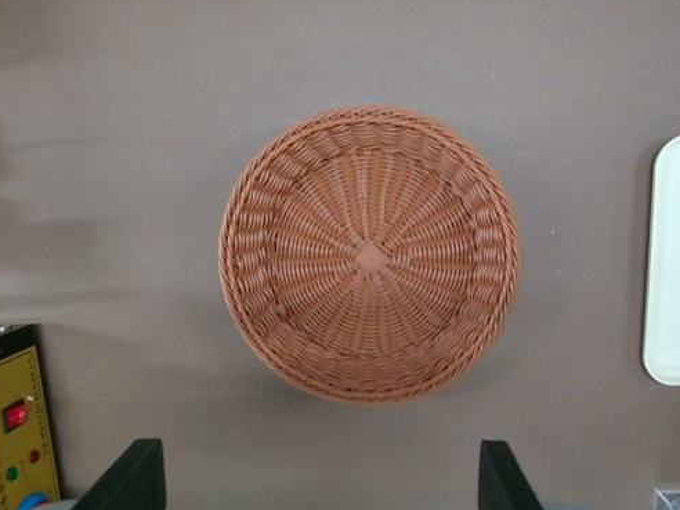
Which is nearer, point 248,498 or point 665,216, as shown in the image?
point 665,216

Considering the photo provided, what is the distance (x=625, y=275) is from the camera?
0.559m

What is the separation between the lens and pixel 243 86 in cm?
57.0

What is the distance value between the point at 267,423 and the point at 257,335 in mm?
128

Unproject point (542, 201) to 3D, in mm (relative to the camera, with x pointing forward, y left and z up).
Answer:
(557, -214, 57)

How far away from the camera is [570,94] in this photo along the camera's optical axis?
543 mm

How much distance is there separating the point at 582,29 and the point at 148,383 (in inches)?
23.65

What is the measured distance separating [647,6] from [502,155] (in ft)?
0.662

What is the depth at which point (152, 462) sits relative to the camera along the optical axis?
143 millimetres

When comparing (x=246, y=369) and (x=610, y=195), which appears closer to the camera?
(x=610, y=195)

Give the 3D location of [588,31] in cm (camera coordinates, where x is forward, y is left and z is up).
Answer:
(53.5, -25.0, 22.6)

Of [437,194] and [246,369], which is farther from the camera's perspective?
[246,369]

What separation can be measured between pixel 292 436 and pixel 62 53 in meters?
0.481

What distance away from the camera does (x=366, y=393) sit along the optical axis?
0.541 meters

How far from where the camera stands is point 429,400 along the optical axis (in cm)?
59.2

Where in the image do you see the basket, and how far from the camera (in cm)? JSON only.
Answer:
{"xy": [371, 252], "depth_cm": 56.7}

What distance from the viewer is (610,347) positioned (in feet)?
1.865

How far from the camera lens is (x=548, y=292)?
568 mm
